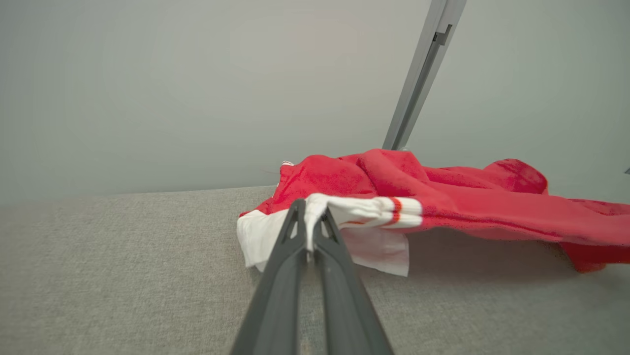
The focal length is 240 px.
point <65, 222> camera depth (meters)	0.191
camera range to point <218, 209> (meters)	0.224
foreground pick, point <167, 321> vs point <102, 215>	point <167, 321>
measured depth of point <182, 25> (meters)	0.297
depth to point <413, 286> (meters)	0.183
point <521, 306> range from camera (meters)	0.180
